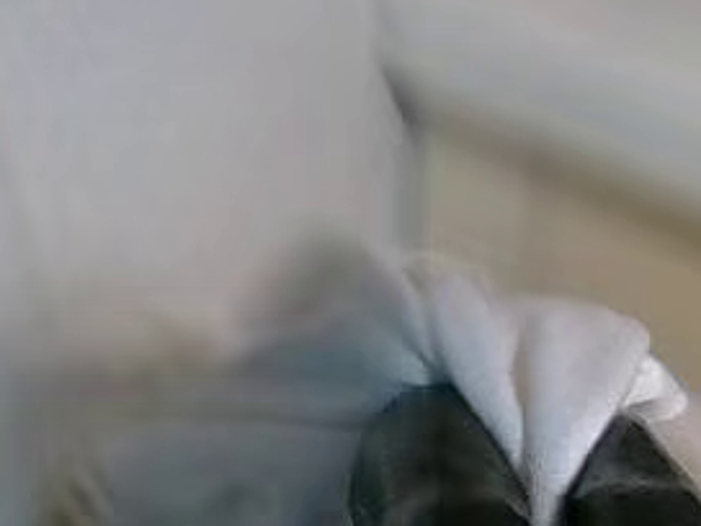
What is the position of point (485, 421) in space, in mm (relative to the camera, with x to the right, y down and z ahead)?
(11, 13, 82)

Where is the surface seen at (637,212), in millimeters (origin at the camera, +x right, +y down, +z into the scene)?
(100, -17, 360)

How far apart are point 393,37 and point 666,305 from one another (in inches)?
5.55

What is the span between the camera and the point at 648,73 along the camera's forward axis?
1.082 feet

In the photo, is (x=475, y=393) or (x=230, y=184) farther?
(x=230, y=184)

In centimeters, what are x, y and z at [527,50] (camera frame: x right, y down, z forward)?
(5.9, -7.1, 35.7)

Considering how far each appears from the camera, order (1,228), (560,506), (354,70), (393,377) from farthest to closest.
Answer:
(354,70)
(1,228)
(393,377)
(560,506)

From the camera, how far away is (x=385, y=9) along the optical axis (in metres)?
0.388

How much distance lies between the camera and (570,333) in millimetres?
92

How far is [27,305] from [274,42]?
0.393 feet

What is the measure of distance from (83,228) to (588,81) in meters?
0.168

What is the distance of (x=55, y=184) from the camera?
304 mm

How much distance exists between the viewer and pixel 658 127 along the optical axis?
1.103 ft

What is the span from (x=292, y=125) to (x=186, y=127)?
53 millimetres

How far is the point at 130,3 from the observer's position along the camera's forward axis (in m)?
0.304

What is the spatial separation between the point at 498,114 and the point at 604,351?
0.992ft

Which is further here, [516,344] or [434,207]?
[434,207]

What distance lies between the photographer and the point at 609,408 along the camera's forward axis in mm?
83

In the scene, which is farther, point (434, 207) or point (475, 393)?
point (434, 207)

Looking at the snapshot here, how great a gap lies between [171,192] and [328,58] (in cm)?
8.2

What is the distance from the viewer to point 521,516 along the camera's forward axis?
7.1 cm

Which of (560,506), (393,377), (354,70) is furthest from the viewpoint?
(354,70)

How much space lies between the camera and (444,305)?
0.096m
